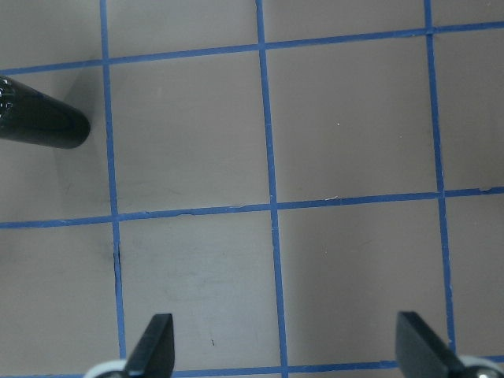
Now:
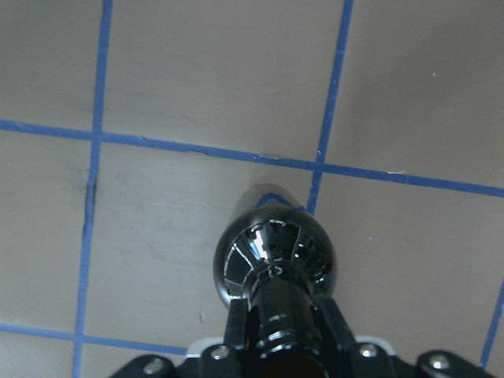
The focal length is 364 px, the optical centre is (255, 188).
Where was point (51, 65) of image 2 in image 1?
[79, 177]
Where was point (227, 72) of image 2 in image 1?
[195, 155]
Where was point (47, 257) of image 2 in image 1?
[93, 314]
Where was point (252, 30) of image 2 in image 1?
[206, 124]
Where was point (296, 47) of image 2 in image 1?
[238, 128]
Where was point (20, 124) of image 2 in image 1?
[63, 221]
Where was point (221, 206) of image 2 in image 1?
[210, 250]
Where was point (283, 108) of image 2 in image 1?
[239, 170]
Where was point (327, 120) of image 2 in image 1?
[272, 172]
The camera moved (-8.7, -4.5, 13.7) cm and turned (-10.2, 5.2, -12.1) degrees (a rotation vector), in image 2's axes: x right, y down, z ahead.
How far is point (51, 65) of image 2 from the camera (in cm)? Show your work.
Match in image 1: (79, 177)
Lens distortion: small
Without the rotation = (79, 177) rotated by (10.2, -5.2, 12.1) degrees = (44, 65)
Shift in x = 44 − 51 = -7 px, too small to triangulate
Depth by eye ≈ 37.6 cm
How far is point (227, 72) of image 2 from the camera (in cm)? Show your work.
Match in image 1: (195, 155)
Lens distortion: small
Without the rotation = (195, 155) rotated by (10.2, -5.2, 12.1) degrees = (174, 71)
Shift in x = 174 − 227 = -53 px
Pixels from centre = 174 − 255 = -81 px
Depth = (focal length × move right − pixels from centre × move ahead) ÷ shift = (364 × (-8.7) − (-81) × 13.7) ÷ (-53) = (-3166.8 − (-1109.7)) ÷ (-53) = -2057.1 ÷ (-53) = 38.8 cm
